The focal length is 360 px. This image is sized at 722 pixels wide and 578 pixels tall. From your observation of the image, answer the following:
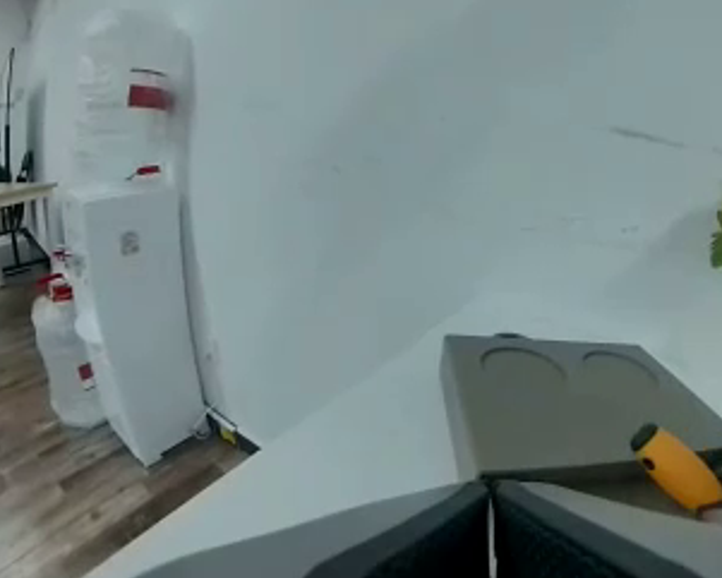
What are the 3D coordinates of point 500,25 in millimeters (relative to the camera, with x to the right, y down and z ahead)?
(174, -396, 446)

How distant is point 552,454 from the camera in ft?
0.62

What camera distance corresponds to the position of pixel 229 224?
3.088 ft

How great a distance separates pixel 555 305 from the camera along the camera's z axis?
48.3cm

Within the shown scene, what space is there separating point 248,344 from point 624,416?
37.23 inches

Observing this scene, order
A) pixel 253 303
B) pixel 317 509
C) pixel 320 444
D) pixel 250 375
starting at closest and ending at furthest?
1. pixel 317 509
2. pixel 320 444
3. pixel 253 303
4. pixel 250 375

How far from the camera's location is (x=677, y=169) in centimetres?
33.5

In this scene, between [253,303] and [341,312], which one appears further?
[253,303]

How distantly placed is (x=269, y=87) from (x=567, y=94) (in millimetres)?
608

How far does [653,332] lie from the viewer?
1.288ft

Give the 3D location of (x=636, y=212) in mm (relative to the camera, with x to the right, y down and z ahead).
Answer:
(355, -112, 382)

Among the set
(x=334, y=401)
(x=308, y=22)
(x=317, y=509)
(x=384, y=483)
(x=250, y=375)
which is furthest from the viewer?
(x=250, y=375)

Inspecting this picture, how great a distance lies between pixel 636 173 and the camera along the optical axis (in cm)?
37.2

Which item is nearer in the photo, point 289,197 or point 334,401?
point 334,401

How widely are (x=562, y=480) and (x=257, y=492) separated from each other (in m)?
0.20

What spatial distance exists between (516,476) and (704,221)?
0.43 meters

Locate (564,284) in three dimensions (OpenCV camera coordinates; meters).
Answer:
(0.291, -0.010, 0.467)

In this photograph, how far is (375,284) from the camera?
688 millimetres

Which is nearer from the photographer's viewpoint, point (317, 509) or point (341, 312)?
point (317, 509)

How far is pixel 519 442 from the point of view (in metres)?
0.20

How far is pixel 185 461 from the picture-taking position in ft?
3.96

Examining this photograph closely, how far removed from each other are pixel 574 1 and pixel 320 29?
0.47 meters

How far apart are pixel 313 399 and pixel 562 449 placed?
76.7 cm
